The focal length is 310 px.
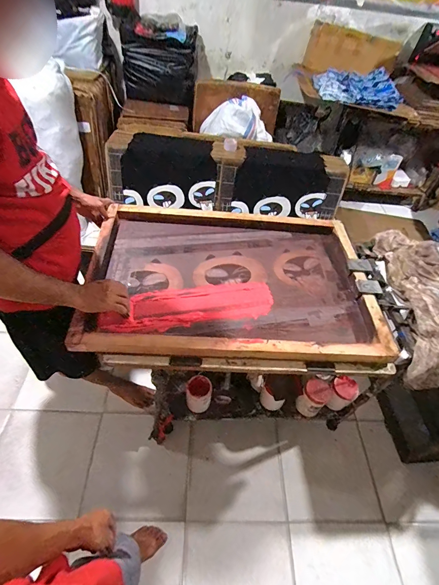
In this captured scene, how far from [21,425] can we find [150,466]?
612 millimetres

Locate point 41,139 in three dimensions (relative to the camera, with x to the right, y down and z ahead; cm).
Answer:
(-101.8, -87.5, 178.9)

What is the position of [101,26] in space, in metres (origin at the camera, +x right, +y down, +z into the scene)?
(-0.767, -1.731, 2.034)

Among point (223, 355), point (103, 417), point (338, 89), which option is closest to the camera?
point (223, 355)

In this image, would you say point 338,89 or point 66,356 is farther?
point 338,89

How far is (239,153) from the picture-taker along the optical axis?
2.02m

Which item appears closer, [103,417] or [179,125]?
[103,417]

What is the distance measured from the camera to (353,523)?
1.26 m

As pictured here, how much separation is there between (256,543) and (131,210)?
52.72 inches

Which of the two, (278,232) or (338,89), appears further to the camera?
(338,89)

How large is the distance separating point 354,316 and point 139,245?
29.10 inches

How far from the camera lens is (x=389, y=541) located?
1.22 m

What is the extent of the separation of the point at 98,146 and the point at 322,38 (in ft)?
5.83

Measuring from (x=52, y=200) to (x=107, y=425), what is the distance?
1044mm

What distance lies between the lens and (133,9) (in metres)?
2.11

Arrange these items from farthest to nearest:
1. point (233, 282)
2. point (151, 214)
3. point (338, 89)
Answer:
point (338, 89) → point (151, 214) → point (233, 282)

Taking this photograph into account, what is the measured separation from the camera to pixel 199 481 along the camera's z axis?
4.289 ft

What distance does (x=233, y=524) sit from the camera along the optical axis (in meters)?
1.22

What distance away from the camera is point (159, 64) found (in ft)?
7.39

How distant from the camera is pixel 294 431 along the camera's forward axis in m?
1.46

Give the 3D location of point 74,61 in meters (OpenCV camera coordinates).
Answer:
(-0.942, -1.507, 2.034)

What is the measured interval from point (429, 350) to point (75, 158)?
216.6 cm

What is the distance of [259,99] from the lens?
2.29m
